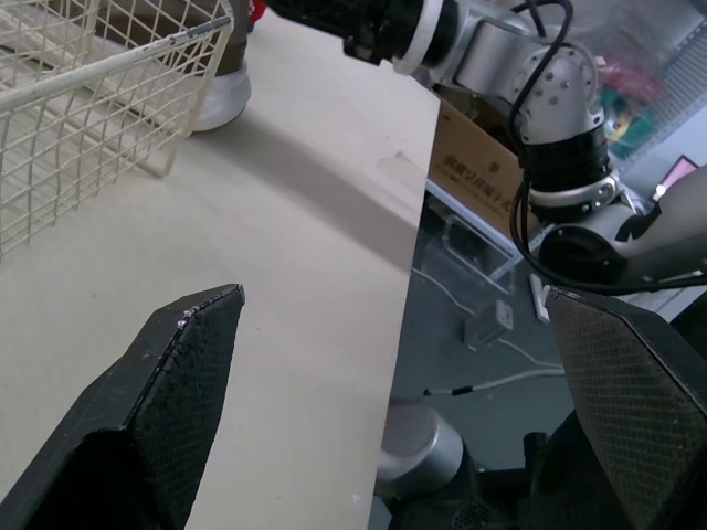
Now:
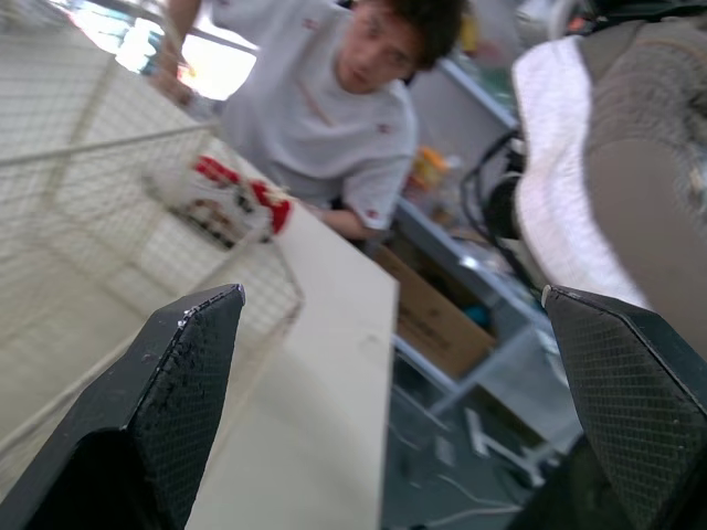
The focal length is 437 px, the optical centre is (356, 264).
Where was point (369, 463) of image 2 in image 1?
[388, 301]
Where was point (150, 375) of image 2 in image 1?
on the gripper
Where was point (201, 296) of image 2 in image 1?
on the gripper
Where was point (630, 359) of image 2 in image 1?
on the gripper
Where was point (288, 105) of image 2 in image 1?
out of view
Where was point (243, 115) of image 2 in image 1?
out of view
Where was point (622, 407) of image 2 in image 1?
on the gripper
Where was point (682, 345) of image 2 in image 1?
on the gripper
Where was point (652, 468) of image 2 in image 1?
on the gripper
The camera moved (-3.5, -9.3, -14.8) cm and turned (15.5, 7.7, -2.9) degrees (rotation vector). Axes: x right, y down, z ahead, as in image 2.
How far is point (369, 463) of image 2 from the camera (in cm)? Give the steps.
Match in image 1: (388, 301)
Lens distortion: small
Without the rotation = (388, 301) rotated by (-15.5, -7.7, 2.9) degrees = (324, 426)
Shift in x = 324 - 369 = -45 px
Pixels from centre = 324 - 356 = -32 px
Depth = (focal length · move right - pixels from centre · move ahead) / shift = (437 · (-3.5) - (-32) · (-14.8)) / (-45) = (-1529.5 - 473.6) / (-45) = -2003.1 / (-45) = 44.5 cm
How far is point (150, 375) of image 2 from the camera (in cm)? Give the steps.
Match in image 1: it moves with the camera, so can't triangulate
Depth by eye ≈ 6.2 cm
